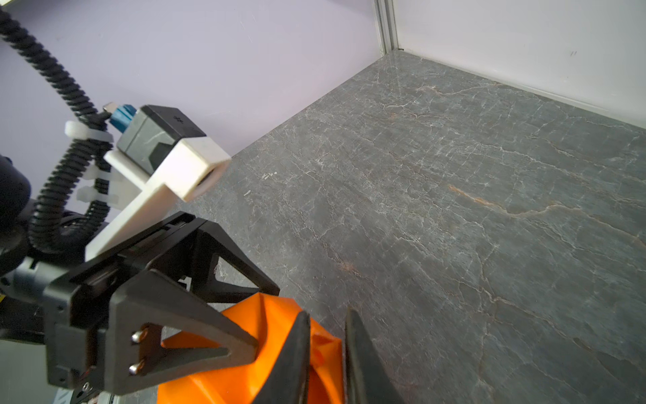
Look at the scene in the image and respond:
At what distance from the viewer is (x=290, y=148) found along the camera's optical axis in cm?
49.9

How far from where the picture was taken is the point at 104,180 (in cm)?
13.6

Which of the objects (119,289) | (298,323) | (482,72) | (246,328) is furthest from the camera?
(482,72)

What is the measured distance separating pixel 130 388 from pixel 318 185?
12.19 inches

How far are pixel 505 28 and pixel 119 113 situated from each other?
0.498 m

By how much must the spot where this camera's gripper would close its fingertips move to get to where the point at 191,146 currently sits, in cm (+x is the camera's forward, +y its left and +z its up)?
(2.6, 7.1, 7.4)

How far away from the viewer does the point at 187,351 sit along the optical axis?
0.139 meters

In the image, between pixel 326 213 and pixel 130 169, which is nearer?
pixel 130 169

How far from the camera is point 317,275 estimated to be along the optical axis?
300mm

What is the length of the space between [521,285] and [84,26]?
72.6 cm

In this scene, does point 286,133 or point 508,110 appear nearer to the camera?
point 508,110

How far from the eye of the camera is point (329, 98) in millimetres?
562

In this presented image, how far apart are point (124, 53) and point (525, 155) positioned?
2.244ft

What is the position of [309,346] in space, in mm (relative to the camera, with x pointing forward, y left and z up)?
(81, 6, -51)

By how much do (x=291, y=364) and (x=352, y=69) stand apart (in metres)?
0.650

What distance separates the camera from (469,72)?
0.420 meters

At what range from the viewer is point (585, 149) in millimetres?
263

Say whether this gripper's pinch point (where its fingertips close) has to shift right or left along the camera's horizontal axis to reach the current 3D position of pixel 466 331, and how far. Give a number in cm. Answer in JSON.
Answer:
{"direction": "right", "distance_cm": 13.0}

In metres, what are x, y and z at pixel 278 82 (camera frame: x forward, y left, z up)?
(0.555, 0.118, 0.256)

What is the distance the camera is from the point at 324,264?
0.305 metres

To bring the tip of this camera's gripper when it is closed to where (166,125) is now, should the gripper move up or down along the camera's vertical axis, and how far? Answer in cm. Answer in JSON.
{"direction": "up", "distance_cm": 8.4}

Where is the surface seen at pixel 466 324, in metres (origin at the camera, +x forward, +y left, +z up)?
(0.213, -0.131, -0.114)

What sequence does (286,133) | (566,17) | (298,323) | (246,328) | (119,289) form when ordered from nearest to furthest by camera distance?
(298,323) < (119,289) < (246,328) < (566,17) < (286,133)

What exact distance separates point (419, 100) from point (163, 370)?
47.7 cm

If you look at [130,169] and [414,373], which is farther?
[414,373]

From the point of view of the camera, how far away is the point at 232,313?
0.158 meters

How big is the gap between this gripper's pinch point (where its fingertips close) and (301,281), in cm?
21.9
